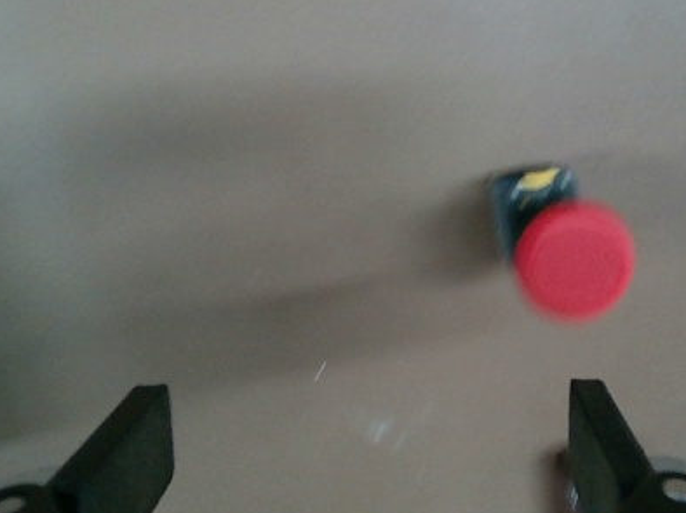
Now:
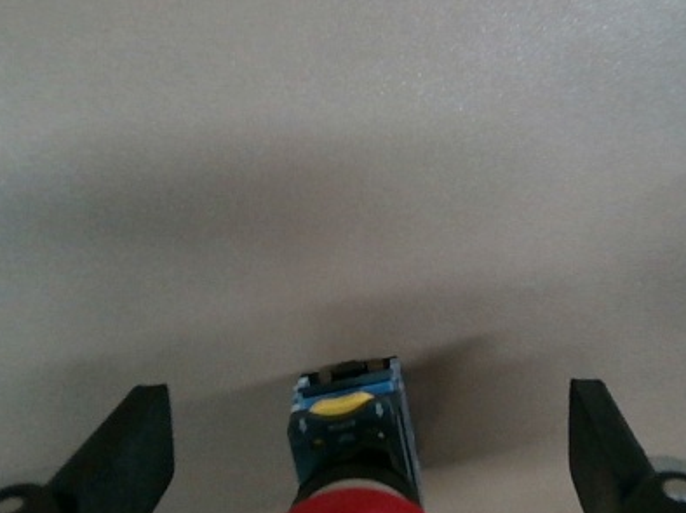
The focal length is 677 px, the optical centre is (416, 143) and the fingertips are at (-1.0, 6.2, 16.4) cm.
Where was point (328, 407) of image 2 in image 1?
[531, 180]
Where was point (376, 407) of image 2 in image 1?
[562, 180]
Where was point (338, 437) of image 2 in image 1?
[537, 201]
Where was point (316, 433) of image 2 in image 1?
[521, 200]
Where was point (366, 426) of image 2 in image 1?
[554, 194]
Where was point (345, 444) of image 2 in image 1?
[542, 203]
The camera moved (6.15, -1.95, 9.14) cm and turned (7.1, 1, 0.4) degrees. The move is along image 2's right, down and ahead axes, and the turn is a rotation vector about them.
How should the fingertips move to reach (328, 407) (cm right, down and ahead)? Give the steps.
Same point in image 1: (531, 180)
Lens distortion: small
With the camera's turn undone = (531, 180) rotated by (-7.1, -1, -0.4) degrees = (521, 264)
Disparity in x = 521 − 328 = 193 px
Pixels from centre = 521 − 416 = 105 px
Depth = (focal length × move right − pixels from centre × move ahead) / disparity = (677 × 6.15 − 105 × 9.14) / 193 = (4163.55 − 959.7) / 193 = 3203.85 / 193 = 16.6 cm
Right of the camera = (x − centre x) × depth / focal length = (328 − 416) × 16.6 / 677 = -2.2 cm
Down from the camera = (y − centre y) × depth / focal length = (407 − 143) × 16.6 / 677 = 6.5 cm
Offset = (right, down, depth) − fingertips = (-2.2, 6.5, 16.6) − (-1.0, 6.2, 16.4) = (-1.2, 0.3, 0.2) cm
Would the fingertips close on that exact spot? yes
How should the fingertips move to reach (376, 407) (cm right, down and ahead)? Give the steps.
Same point in image 1: (562, 180)
Lens distortion: small
With the camera's turn undone = (562, 180) rotated by (-7.1, -1, -0.4) degrees = (552, 264)
Disparity in x = 552 − 376 = 176 px
Pixels from centre = 552 − 416 = 136 px
Depth = (focal length × move right − pixels from centre × move ahead) / disparity = (677 × 6.15 − 136 × 9.14) / 176 = (4163.55 − 1243.04) / 176 = 2920.51 / 176 = 16.6 cm
Right of the camera = (x − centre x) × depth / focal length = (376 − 416) × 16.6 / 677 = -1.0 cm
Down from the camera = (y − centre y) × depth / focal length = (407 − 143) × 16.6 / 677 = 6.5 cm
Offset = (right, down, depth) − fingertips = (-1.0, 6.5, 16.6) − (-1.0, 6.2, 16.4) = (0.0, 0.3, 0.2) cm
Would the fingertips close on that exact spot? yes
